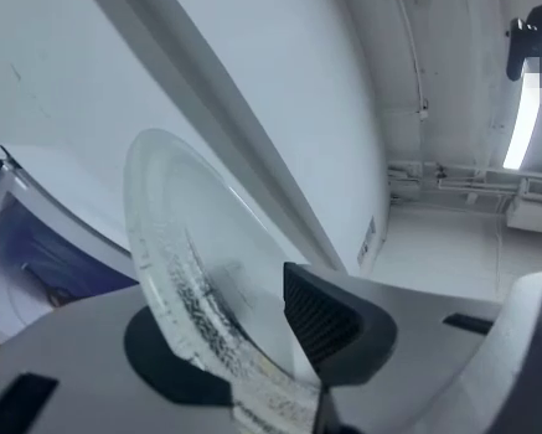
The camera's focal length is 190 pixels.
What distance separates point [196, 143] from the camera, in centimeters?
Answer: 66.3 centimeters
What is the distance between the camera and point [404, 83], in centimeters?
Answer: 139.0 centimeters
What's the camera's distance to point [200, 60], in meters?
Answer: 0.495 meters
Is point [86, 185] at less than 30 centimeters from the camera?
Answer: No
